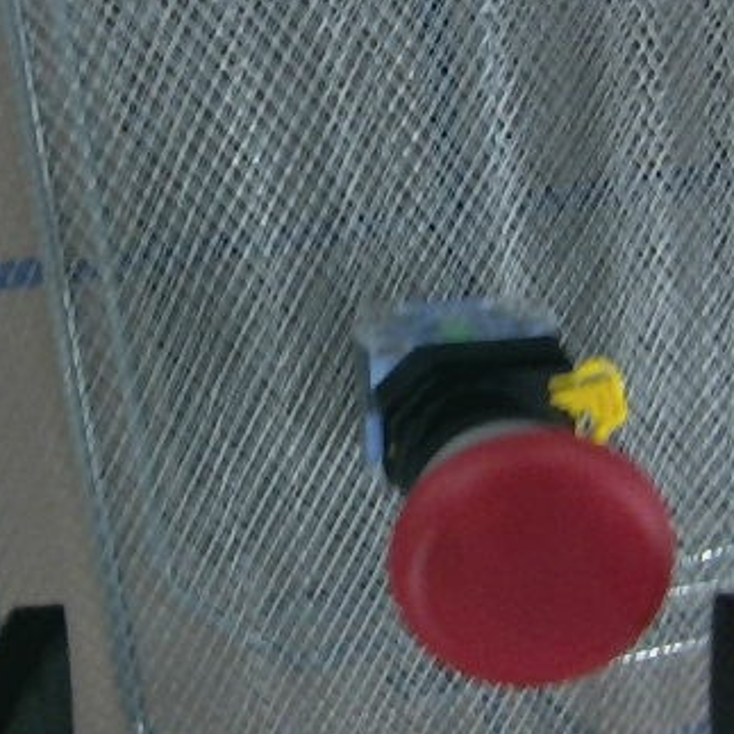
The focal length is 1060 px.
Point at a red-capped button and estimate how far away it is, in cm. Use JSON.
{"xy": [530, 560], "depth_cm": 14.2}
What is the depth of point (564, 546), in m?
0.141
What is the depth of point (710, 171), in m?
0.300
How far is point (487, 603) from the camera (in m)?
0.143
